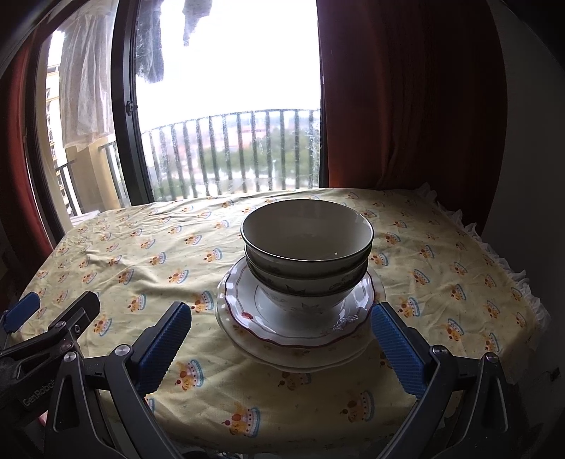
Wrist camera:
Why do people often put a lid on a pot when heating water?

A lid keeps heat and steam in, so the water boils faster.

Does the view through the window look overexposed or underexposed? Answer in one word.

Overexposed

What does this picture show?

A robotic gripper with blue pads is positioned in front of stacked bowls and plates on a patterned cloth, with a bright window and dark red curtains behind.

Which is closer to the camera if you compare the yellow patterned tablecloth at (141, 254) and the point at (122, 188)?

yellow patterned tablecloth at (141, 254)

Which is closer to the camera if you compare the red curtain at (405, 99) and the point at (253, 300)?

point at (253, 300)

Can you tell how far the point at (357, 124) is from the camera, in mm? Roughly is fine. Leave out the unit.

536

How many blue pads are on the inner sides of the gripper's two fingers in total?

There are two blue pads, one on each finger.

Give the 3D distance separating the point at (404, 356) and the yellow patterned tablecloth at (141, 254). Measure in mm. Roughly is fine. Leave out the unit.

477

